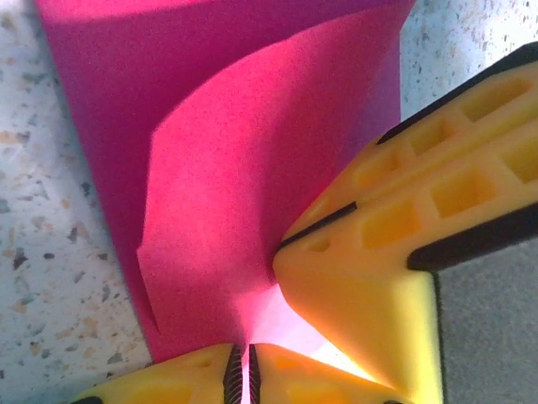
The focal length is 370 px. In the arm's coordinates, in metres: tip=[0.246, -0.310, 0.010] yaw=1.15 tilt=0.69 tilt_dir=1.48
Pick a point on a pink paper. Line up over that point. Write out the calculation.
Pink paper: pixel (214, 127)
Going straight down, the gripper lands at: (241, 360)
Gap right in the image ≈ -0.007 m
Gap up in the image ≈ 0.057 m
Image right, in the arm's axes = (cos(yaw), sin(yaw)) = (cos(1.15), sin(1.15)) = (0.408, 0.913)
Image up, in the arm's axes = (-sin(yaw), cos(yaw)) = (-0.913, 0.408)
Move = gap right * image right + gap up * image up = -0.007 * (0.408, 0.913) + 0.057 * (-0.913, 0.408) = (-0.055, 0.017) m
Target = tip + move = (0.246, -0.310) + (-0.055, 0.017) = (0.191, -0.293) m
Distance to move = sqrt((-0.055)^2 + 0.017^2) = 0.058 m
Lined up before moving (within 0.02 m)? 0.058 >= 0.02, so no
